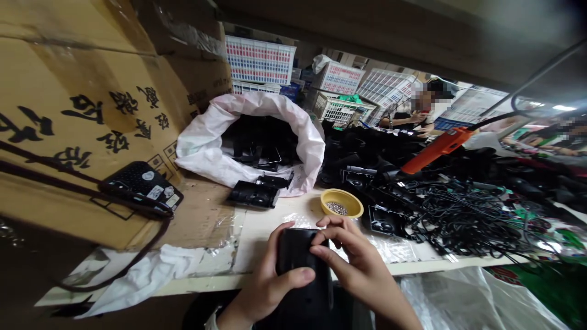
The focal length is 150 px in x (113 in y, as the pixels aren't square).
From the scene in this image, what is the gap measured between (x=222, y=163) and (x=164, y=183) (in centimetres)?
12.1

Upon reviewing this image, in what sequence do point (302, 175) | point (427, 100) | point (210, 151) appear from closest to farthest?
point (210, 151), point (302, 175), point (427, 100)

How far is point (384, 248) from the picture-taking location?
12.89 inches

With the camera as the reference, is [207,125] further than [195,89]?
No

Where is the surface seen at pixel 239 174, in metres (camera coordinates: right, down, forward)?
(-0.140, 0.041, 0.386)

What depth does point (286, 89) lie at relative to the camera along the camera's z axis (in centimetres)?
290.3

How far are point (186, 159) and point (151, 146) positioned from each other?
0.264ft

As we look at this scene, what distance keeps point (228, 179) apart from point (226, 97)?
0.840 ft

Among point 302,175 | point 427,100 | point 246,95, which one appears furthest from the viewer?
point 427,100

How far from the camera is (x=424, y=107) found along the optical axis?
1.15 meters

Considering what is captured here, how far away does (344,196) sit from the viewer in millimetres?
391

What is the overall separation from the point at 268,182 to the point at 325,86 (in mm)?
2368

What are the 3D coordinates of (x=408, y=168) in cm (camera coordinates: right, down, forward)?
(29.9, 1.7, 37.4)

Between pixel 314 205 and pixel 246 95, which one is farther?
pixel 314 205

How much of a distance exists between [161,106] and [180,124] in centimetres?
8.5

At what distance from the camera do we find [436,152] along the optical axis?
0.32 m

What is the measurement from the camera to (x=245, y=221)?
1.060ft

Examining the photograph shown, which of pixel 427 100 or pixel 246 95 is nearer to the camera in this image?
pixel 246 95

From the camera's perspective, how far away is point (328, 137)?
63.5 cm

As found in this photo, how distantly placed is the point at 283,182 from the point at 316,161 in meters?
0.13

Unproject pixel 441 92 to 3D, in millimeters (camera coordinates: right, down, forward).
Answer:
(1188, -747, 1154)

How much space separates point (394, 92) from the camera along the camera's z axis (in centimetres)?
160.4

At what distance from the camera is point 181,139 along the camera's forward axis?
1.117ft
